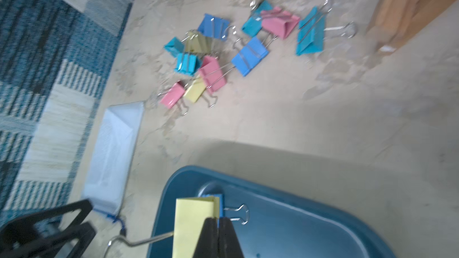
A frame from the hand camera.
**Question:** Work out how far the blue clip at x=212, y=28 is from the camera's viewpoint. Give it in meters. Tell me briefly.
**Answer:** The distance from the camera to the blue clip at x=212, y=28 is 0.333 m.

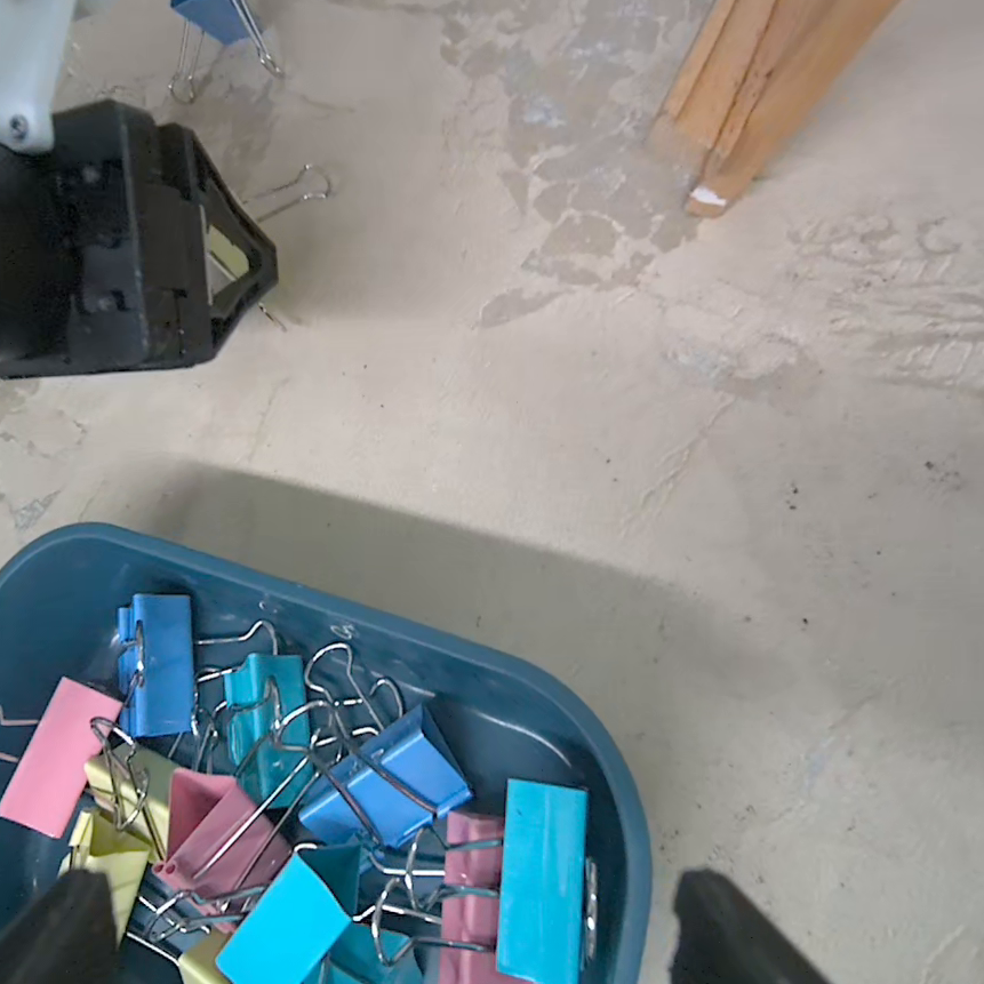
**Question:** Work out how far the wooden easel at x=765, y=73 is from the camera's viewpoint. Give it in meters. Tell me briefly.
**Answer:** The distance from the camera to the wooden easel at x=765, y=73 is 0.262 m.

